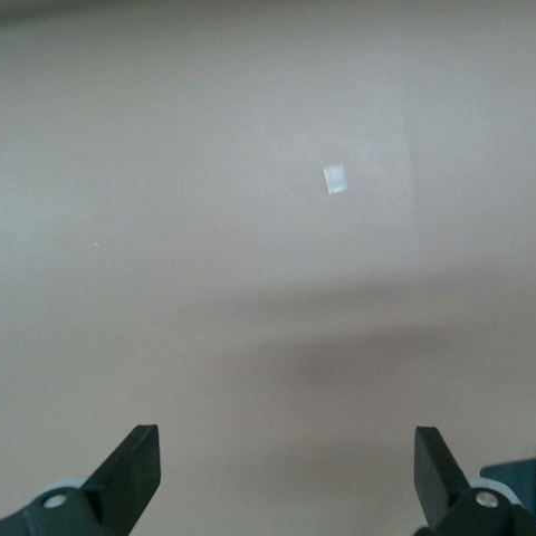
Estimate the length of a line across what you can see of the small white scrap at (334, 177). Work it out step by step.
True span ~ 3.4 cm
Endpoints: (332, 165), (338, 192)
Span in pixels = sqrt((338 - 332)**2 + (192 - 165)**2) = 28 px
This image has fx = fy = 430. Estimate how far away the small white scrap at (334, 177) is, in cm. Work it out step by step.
Depth = focal length * true span / span in pixels = 430 * 3.4 / 28 = 52.2 cm
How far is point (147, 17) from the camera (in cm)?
51.9
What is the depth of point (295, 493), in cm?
59.9
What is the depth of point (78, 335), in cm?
59.5
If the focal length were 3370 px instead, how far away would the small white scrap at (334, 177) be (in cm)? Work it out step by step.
Depth = focal length * true span / span in pixels = 3370 * 3.4 / 28 = 409.2 cm
